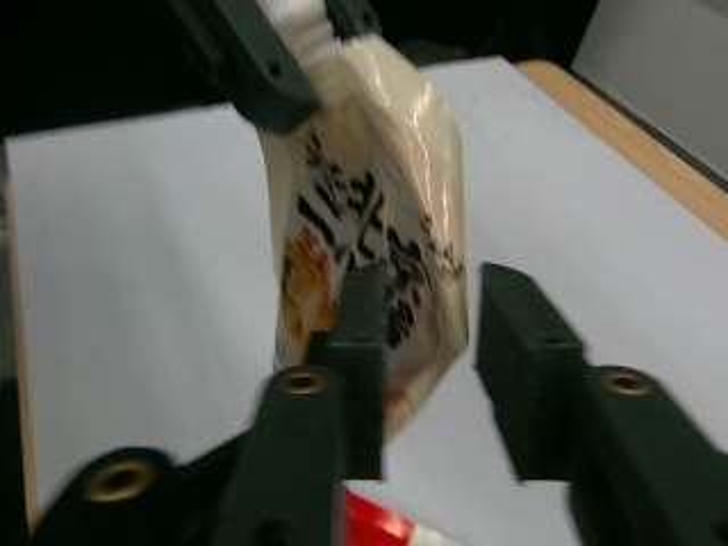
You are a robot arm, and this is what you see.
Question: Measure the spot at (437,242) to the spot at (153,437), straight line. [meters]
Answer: 0.229 meters

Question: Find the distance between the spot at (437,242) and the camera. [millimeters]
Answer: 106 millimeters

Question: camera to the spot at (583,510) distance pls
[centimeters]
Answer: 6.7 centimeters

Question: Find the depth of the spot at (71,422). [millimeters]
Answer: 274 millimeters

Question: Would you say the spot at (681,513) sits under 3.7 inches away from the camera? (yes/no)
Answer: yes

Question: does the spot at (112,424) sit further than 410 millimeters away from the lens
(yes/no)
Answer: no

